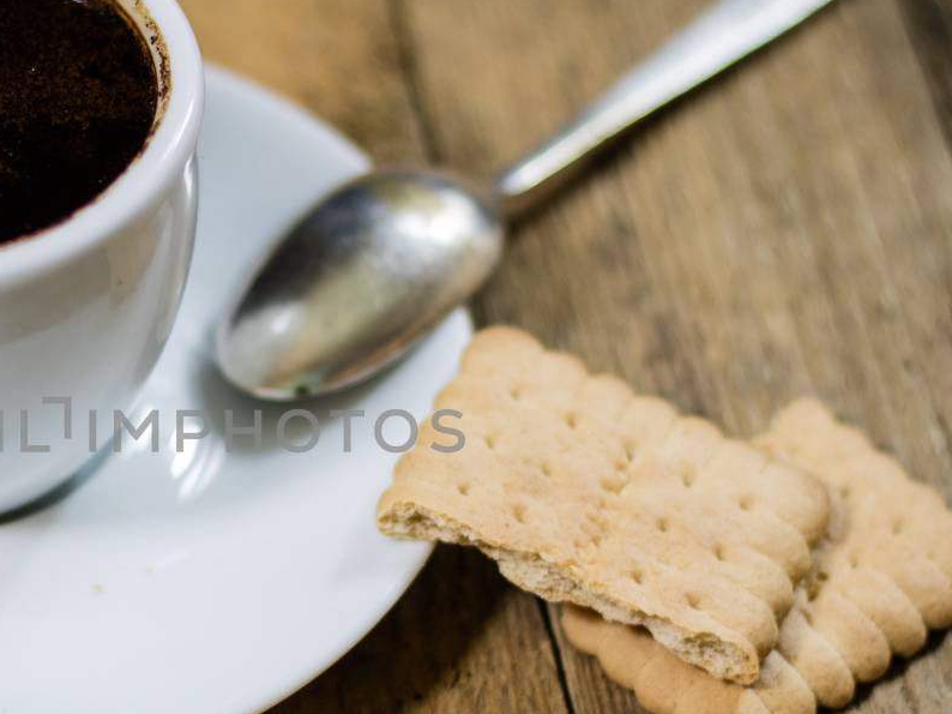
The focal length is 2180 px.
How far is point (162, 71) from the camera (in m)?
0.244
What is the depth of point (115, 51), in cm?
24.9
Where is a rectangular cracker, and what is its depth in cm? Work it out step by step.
Location: (609, 504)
Opposite edges: (433, 419), (794, 585)
Size in pixels = √((794 - 433)² + (585 - 419)²) = 397 px
Actual size ≈ 4.6 cm
Depth = focal length · actual size / size in pixels = 2180 · 4.6 / 397 = 25.3 cm
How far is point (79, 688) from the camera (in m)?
0.242
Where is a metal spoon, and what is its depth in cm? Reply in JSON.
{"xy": [463, 226], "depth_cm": 28.6}
